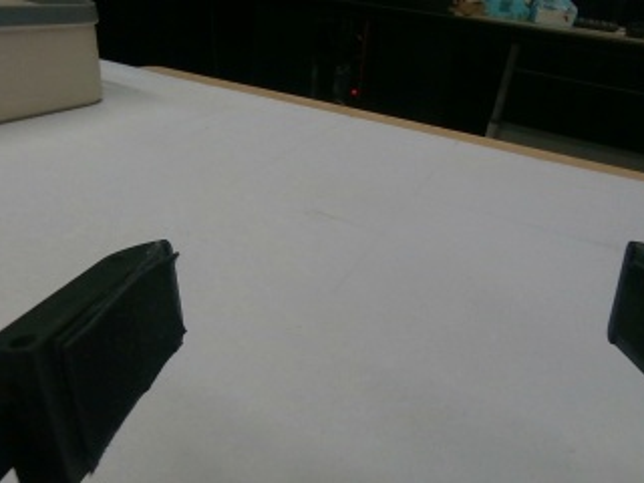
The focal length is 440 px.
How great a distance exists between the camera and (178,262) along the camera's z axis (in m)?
0.27

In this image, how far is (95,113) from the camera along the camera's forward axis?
485mm

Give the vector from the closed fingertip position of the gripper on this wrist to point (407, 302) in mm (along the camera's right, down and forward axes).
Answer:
(31, 29, 136)

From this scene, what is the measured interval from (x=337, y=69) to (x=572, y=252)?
1.64m

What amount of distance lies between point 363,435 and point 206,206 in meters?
0.21

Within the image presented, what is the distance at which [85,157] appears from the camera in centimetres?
38.7

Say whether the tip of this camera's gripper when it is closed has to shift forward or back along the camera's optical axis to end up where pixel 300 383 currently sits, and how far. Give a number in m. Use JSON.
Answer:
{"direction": "forward", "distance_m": 0.084}

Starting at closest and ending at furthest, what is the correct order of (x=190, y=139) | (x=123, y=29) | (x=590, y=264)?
(x=590, y=264) → (x=190, y=139) → (x=123, y=29)

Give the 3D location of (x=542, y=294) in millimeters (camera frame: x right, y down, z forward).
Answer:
(136, 33, 260)

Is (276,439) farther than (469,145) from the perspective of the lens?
No

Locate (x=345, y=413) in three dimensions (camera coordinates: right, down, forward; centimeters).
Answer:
(1.0, 7.2, 18.3)

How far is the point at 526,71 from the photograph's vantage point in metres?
1.53

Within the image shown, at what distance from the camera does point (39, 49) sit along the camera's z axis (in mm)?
421

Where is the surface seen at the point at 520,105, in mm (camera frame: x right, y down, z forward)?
(758, -519, 1610)

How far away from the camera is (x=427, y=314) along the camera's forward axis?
239 millimetres

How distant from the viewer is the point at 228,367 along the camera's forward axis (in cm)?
20.2

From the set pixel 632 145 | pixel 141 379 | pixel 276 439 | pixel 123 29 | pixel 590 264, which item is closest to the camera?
pixel 141 379

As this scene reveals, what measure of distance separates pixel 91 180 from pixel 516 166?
0.40 meters

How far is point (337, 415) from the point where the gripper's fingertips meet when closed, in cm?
9.7

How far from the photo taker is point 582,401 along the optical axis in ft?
0.63

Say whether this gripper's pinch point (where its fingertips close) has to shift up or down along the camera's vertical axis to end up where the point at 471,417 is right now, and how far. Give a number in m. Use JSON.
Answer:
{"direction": "down", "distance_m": 0.070}

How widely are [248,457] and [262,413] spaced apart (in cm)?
1.9

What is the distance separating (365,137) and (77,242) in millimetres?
311

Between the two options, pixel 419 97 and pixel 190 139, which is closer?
pixel 190 139

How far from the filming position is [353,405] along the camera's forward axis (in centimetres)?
18.7

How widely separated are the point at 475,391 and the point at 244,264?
149 millimetres

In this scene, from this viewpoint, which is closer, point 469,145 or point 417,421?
point 417,421
